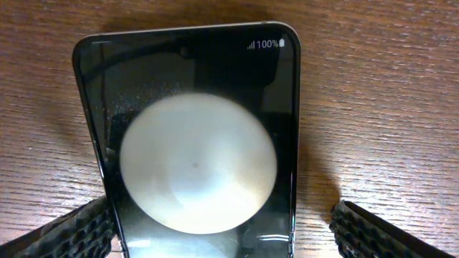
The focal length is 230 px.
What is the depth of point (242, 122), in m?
0.071
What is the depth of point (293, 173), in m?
0.082
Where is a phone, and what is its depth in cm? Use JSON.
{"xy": [230, 61], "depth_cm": 7.0}
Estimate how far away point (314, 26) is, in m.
0.077
